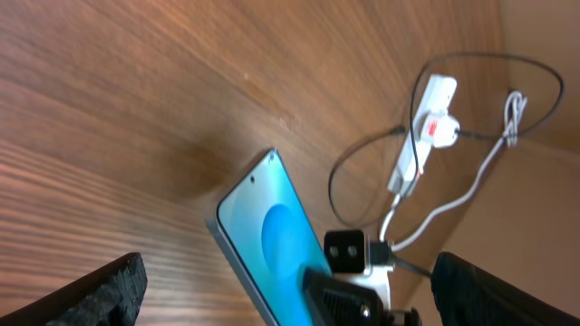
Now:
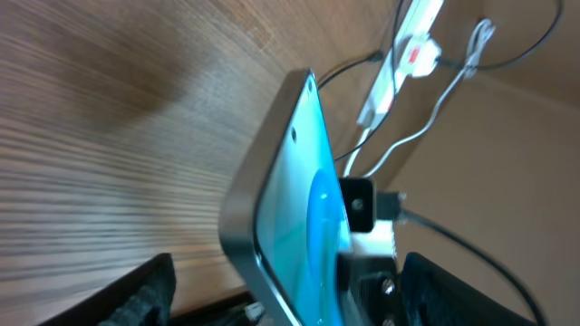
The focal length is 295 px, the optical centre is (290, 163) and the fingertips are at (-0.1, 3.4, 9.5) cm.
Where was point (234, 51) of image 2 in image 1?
[270, 134]
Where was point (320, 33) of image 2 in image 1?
[341, 117]
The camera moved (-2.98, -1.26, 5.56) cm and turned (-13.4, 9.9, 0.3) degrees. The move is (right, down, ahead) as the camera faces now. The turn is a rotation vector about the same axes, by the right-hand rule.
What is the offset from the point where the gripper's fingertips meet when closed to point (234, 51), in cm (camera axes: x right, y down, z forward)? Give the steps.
Match in image 1: (270, 134)
Lens distortion: small
With the camera's turn undone = (270, 134) rotated by (13.4, -9.9, -0.3) degrees = (215, 60)
Parallax in x = 215 - 234 = -19 px
Pixels from centre = 215 - 290 = -75 px
Depth = (focal length * move right - pixels from centre * move ahead) / parallax = (295 * (-2.98) - (-75) * 5.56) / (-19) = (-879.1 - (-417)) / (-19) = -462.1 / (-19) = 24.3 cm
Right of the camera = (x - centre x) * depth / focal length = (234 - 290) * 24.3 / 295 = -4.6 cm
Down from the camera = (y - centre y) * depth / focal length = (51 - 163) * 24.3 / 295 = -9.2 cm
Offset = (right, down, depth) - fingertips = (-4.6, -9.2, 24.3) - (-0.1, 3.4, 9.5) = (-4.5, -12.6, 14.8) cm
Between the fingers? no
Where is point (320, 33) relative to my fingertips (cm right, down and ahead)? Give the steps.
Match in image 1: (341, 117)
Lens distortion: small
With the camera's turn undone = (341, 117) rotated by (13.4, -9.9, -0.3) degrees = (291, 43)
Parallax in x = 291 - 320 = -29 px
Pixels from centre = 291 - 290 = 1 px
Depth = (focal length * move right - pixels from centre * move ahead) / parallax = (295 * (-2.98) - 1 * 5.56) / (-29) = (-879.1 - 5.56) / (-29) = -884.66 / (-29) = 30.5 cm
Right of the camera = (x - centre x) * depth / focal length = (320 - 290) * 30.5 / 295 = 3.1 cm
Down from the camera = (y - centre y) * depth / focal length = (33 - 163) * 30.5 / 295 = -13.4 cm
Offset = (right, down, depth) - fingertips = (3.1, -13.4, 30.5) - (-0.1, 3.4, 9.5) = (3.2, -16.8, 21.0) cm
Between the fingers? no
